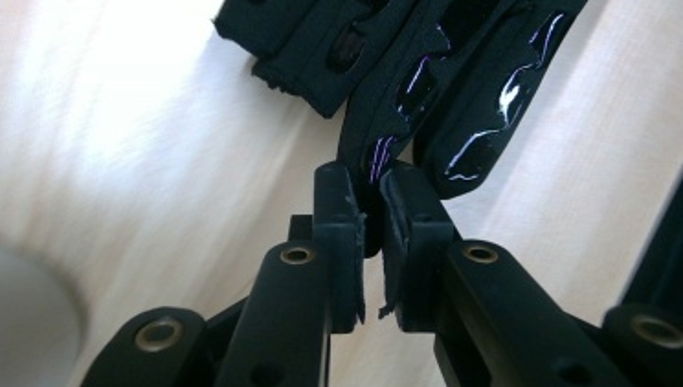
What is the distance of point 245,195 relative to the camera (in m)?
0.144

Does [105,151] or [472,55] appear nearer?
[472,55]

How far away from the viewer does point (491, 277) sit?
7.0 cm

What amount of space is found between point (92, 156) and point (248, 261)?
6.7 centimetres

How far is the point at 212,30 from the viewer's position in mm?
145

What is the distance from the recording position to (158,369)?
0.175 ft

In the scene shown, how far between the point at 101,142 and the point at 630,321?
158 millimetres

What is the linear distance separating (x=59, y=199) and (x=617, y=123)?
0.685 ft

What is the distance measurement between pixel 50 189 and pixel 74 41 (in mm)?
54

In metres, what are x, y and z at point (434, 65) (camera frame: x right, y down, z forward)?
(0.022, -0.031, 0.097)

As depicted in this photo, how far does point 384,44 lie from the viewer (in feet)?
0.326

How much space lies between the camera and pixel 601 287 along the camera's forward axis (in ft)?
0.496

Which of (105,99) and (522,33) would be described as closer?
(522,33)

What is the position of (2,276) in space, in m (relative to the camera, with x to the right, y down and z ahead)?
(-0.100, 0.024, 0.115)

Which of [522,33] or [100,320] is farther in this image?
[100,320]

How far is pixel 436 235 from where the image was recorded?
8.2 cm

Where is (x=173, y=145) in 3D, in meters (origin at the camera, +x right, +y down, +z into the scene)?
(-0.060, -0.017, 0.143)

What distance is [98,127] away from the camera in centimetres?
14.2

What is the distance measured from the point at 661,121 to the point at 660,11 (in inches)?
1.66

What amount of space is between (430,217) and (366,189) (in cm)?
2.4

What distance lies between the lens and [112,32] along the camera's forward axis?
14.3 centimetres
